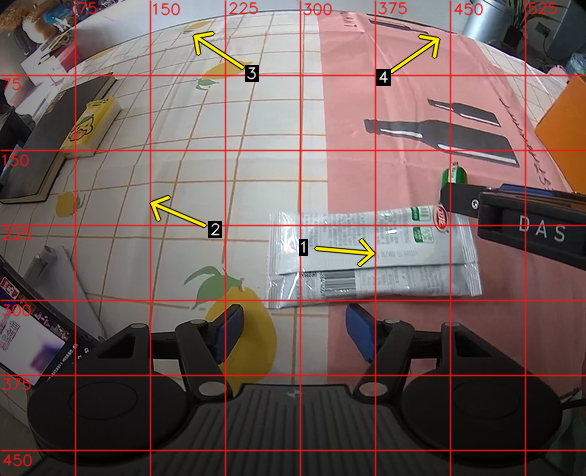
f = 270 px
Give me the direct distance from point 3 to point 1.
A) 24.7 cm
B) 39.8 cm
B)

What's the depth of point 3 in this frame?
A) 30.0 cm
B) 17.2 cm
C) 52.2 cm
A)

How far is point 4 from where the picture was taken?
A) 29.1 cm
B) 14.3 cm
A)

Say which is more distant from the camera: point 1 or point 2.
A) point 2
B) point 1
A)

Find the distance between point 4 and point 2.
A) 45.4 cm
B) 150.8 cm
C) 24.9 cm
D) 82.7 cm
A)

